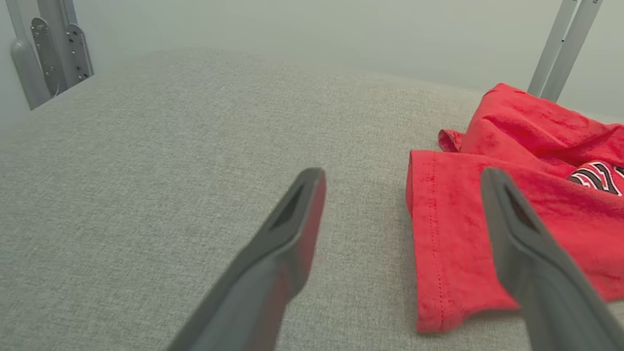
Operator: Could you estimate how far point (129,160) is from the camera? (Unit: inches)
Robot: Around 12.6 in.
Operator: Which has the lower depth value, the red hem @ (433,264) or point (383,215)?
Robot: The red hem @ (433,264) is closest.
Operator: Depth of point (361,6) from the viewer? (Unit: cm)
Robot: I'd estimate 74.7 cm.
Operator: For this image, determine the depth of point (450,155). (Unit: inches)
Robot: I'd say 10.4 in.
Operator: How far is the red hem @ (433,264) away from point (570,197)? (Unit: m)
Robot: Close to 0.108 m.
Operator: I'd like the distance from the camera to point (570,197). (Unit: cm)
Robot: I'd say 23.1 cm.
